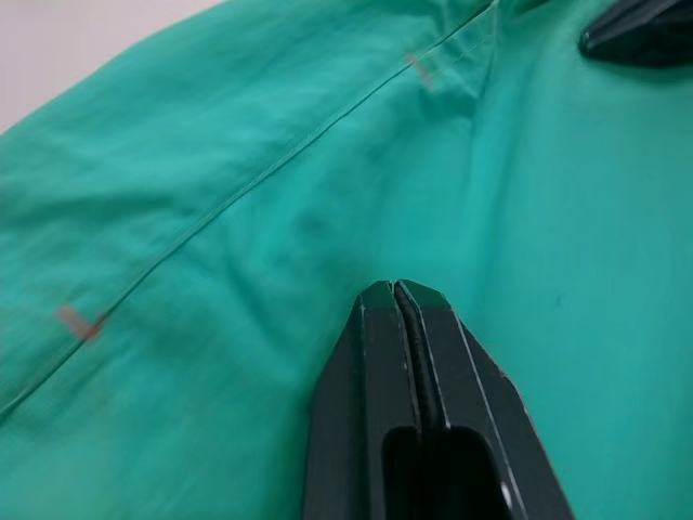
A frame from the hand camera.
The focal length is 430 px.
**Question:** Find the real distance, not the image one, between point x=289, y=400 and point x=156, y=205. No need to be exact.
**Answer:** About 0.05 m

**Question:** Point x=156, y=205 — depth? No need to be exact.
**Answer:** About 0.08 m

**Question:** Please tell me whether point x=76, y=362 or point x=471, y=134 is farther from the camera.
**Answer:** Point x=471, y=134

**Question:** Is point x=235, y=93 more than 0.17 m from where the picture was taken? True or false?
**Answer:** False

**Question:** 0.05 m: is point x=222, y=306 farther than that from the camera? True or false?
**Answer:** True

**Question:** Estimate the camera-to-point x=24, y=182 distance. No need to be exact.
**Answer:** About 0.08 m

